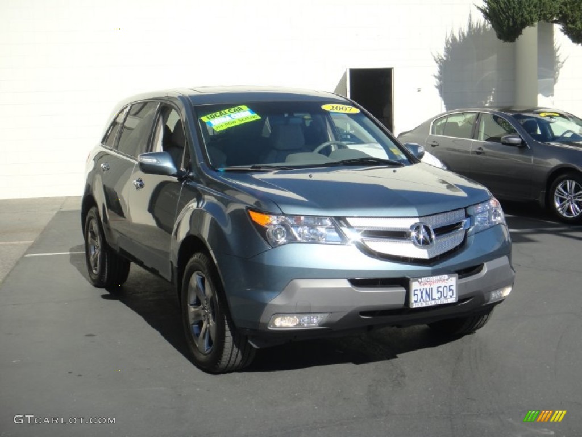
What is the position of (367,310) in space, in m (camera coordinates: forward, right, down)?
(4.73, 0.42, 0.51)

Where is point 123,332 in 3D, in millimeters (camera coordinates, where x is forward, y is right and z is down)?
(6441, -1261, 852)

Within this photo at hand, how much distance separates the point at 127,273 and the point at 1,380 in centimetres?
256

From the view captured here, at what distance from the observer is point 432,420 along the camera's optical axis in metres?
4.43

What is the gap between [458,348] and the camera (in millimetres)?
5703

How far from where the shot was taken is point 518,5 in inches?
623

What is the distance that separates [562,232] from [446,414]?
20.5 ft

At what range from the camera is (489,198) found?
17.7ft

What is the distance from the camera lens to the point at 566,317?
6.41 metres

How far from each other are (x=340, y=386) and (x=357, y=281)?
703mm

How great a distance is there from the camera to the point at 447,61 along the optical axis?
1697cm

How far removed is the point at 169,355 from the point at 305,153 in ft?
5.43

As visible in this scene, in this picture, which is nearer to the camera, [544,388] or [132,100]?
[544,388]

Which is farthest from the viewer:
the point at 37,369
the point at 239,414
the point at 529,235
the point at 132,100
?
the point at 529,235

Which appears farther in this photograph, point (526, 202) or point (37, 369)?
point (526, 202)

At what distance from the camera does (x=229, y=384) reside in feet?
16.7

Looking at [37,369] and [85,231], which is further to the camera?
[85,231]

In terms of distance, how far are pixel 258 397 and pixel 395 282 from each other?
3.31 ft

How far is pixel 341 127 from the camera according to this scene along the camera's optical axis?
636cm

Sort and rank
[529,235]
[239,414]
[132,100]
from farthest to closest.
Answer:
[529,235] > [132,100] > [239,414]

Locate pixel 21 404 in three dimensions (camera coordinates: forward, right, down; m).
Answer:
(4.88, -1.53, 1.05)

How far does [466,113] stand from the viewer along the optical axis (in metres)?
12.5

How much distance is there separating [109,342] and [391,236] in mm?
2432
